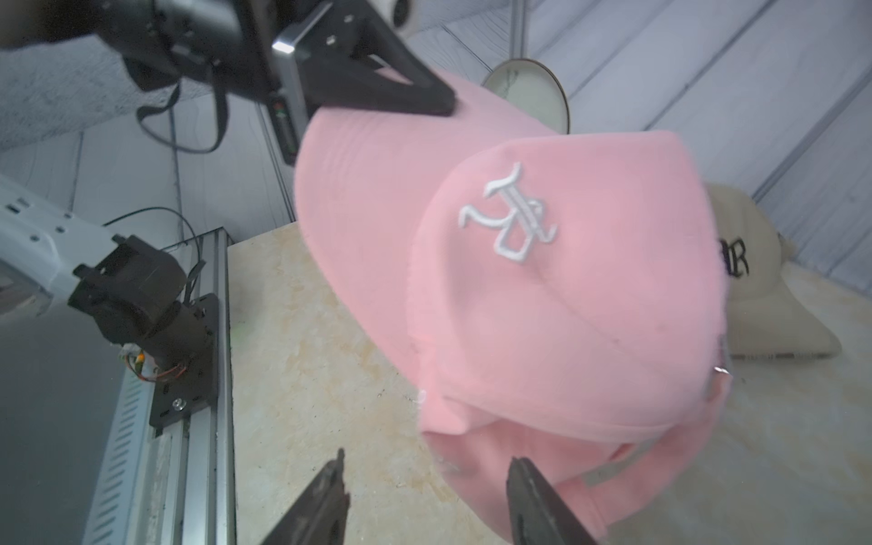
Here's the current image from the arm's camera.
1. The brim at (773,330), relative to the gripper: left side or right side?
Looks like right.
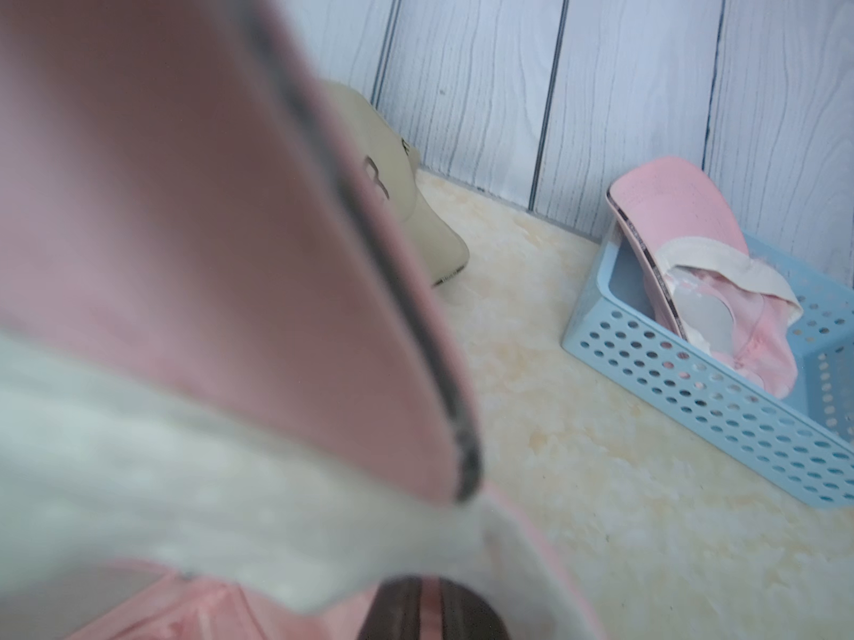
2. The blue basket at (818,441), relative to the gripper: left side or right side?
Looks like right.
